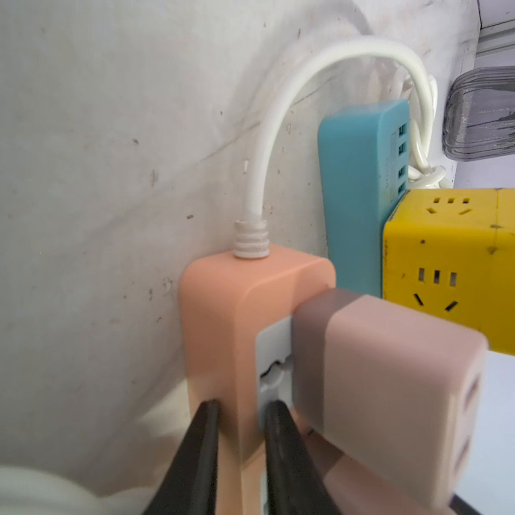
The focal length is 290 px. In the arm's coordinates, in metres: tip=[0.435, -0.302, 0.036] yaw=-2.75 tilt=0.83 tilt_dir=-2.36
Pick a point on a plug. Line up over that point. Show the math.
Plug: pixel (364, 134)
Going straight down, the gripper lands at: (245, 417)
Error right in the picture ~ 0.084 m
Error up in the picture ~ 0.093 m
Picture right, in the arm's axes = (cos(yaw), sin(yaw)) = (cos(-2.75), sin(-2.75)) = (-0.924, -0.382)
Picture up, in the arm's axes = (-sin(yaw), cos(yaw)) = (0.382, -0.924)
Move = error right * picture right + error up * picture up = 0.084 * (-0.924, -0.382) + 0.093 * (0.382, -0.924) = (-0.042, -0.118) m
Goal = tip + move = (0.435, -0.302) + (-0.042, -0.118) = (0.393, -0.420) m
Distance to move = sqrt((-0.042)**2 + (-0.118)**2) = 0.125 m
Lined up before moving (within 0.02 m)? 0.125 >= 0.02, so no
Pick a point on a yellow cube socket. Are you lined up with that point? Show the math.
Yellow cube socket: pixel (464, 240)
Going straight down, the gripper lands at: (245, 417)
Error right in the picture ~ 0.102 m
Error up in the picture ~ 0.048 m
Picture right, in the arm's axes = (cos(yaw), sin(yaw)) = (cos(-2.75), sin(-2.75)) = (-0.924, -0.382)
Picture up, in the arm's axes = (-sin(yaw), cos(yaw)) = (0.382, -0.924)
Move = error right * picture right + error up * picture up = 0.102 * (-0.924, -0.382) + 0.048 * (0.382, -0.924) = (-0.076, -0.083) m
Goal = tip + move = (0.435, -0.302) + (-0.076, -0.083) = (0.359, -0.385) m
Distance to move = sqrt((-0.076)**2 + (-0.083)**2) = 0.113 m
Lined up (within 0.02 m)? 0.113 >= 0.02, so no
